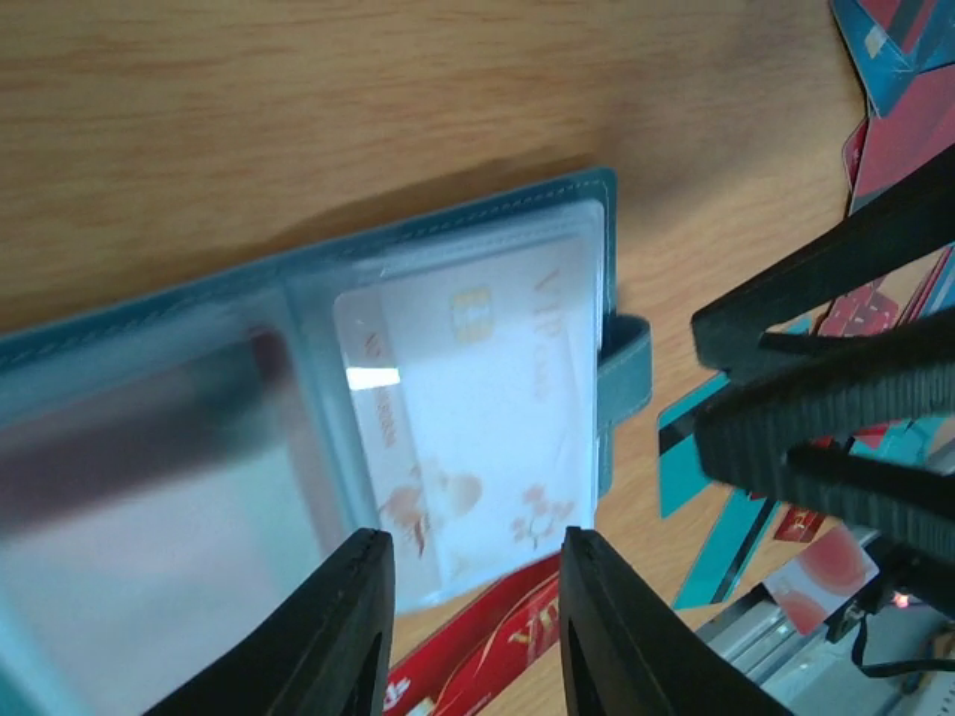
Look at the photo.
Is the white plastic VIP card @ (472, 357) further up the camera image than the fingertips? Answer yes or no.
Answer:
yes
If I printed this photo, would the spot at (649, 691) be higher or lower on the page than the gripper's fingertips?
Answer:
lower
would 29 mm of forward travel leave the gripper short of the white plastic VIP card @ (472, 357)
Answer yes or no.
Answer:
yes
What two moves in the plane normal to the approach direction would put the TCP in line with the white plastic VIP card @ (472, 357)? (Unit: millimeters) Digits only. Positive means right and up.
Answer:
[-1, 18]
